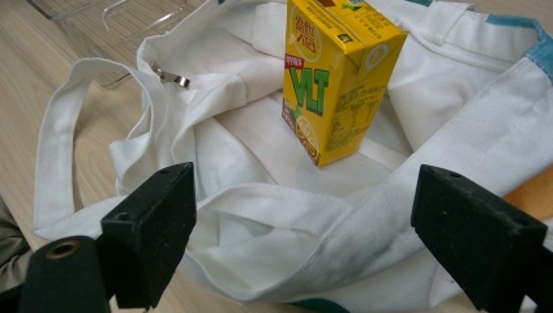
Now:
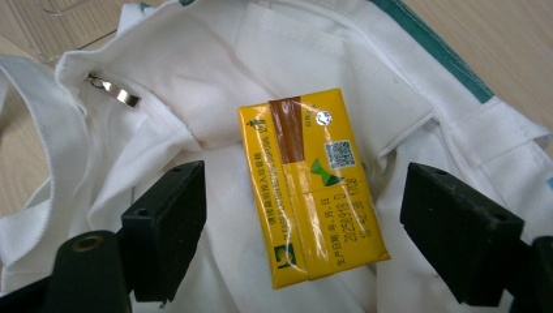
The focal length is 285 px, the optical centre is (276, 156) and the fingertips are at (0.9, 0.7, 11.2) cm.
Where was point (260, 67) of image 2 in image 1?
[273, 44]
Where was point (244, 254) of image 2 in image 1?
[299, 173]
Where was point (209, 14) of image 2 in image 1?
[228, 23]
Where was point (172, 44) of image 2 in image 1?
[205, 48]
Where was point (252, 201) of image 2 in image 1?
[292, 133]
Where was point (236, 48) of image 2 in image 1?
[252, 41]
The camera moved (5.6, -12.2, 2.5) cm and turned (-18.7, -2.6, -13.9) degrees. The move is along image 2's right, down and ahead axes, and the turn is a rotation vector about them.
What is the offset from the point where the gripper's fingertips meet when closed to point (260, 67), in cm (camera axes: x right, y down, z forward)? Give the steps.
In image 1: (273, 44)
Lens distortion: small
Without the rotation = (273, 44) rotated by (18.7, 2.6, 13.9) degrees = (333, -79)
Disparity in y = -79 − 67 = -146 px
Pixels from centre = -79 − 156 = -235 px
Depth = (focal length × move down − pixels from centre × move ahead) ÷ disparity = (285 × (-12.2) − (-235) × 2.5) ÷ (-146) = (-3477 − (-587.5)) ÷ (-146) = -2889.5 ÷ (-146) = 19.8 cm
Right of the camera = (x − centre x) × depth ÷ focal length = (260 − 276) × 19.8 ÷ 285 = -1.1 cm
Down from the camera = (y − centre y) × depth ÷ focal length = (67 − 156) × 19.8 ÷ 285 = -6.2 cm
From the fingertips = (right, down, depth) − fingertips = (-1.1, -6.2, 19.8) − (0.9, 0.7, 11.2) = (-2.0, -6.9, 8.6) cm
Between the fingers? no
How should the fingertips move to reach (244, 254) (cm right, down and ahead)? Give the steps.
In image 1: (299, 173)
Lens distortion: small
Without the rotation = (299, 173) rotated by (18.7, 2.6, 13.9) degrees = (320, 86)
Disparity in y = 86 − 254 = -168 px
Pixels from centre = 86 − 156 = -70 px
Depth = (focal length × move down − pixels from centre × move ahead) ÷ disparity = (285 × (-12.2) − (-70) × 2.5) ÷ (-168) = (-3477 − (-175)) ÷ (-168) = -3302 ÷ (-168) = 19.7 cm
Right of the camera = (x − centre x) × depth ÷ focal length = (244 − 276) × 19.7 ÷ 285 = -2.2 cm
Down from the camera = (y − centre y) × depth ÷ focal length = (254 − 156) × 19.7 ÷ 285 = 6.8 cm
From the fingertips = (right, down, depth) − fingertips = (-2.2, 6.8, 19.7) − (0.9, 0.7, 11.2) = (-3.1, 6.1, 8.5) cm
Between the fingers? no
